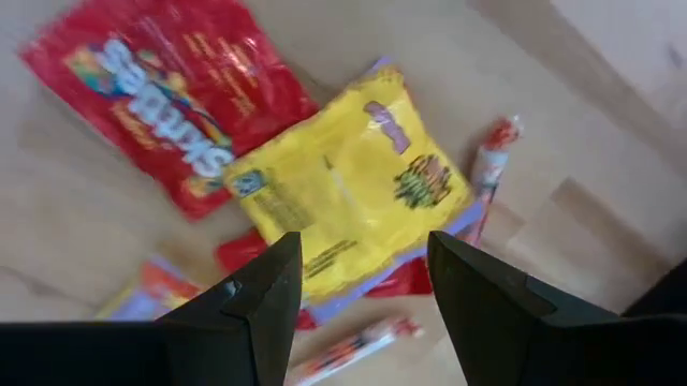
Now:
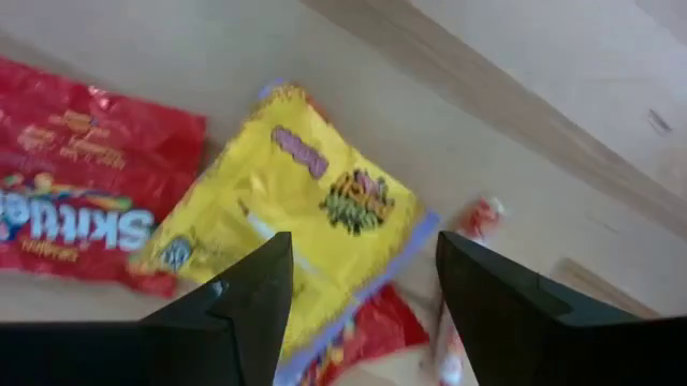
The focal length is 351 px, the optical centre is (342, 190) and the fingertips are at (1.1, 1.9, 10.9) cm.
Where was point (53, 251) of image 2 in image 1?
[135, 131]
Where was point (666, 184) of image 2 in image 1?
[667, 116]
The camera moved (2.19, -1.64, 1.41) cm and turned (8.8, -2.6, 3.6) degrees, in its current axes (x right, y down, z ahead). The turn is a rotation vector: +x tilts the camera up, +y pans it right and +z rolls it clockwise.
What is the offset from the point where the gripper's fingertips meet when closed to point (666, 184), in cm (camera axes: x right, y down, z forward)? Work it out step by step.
Same point in image 1: (667, 116)
Lens distortion: small, but there's too little parallax to triangulate reliably
Estimated depth ~ 14.1 cm
Right of the camera ~ 13.2 cm
Down from the camera ~ -0.2 cm
Offset = (right, down, depth) - fingertips = (13.2, -0.2, 14.1) - (1.1, 1.9, 10.9) = (12.1, -2.1, 3.2) cm
Between the fingers? no
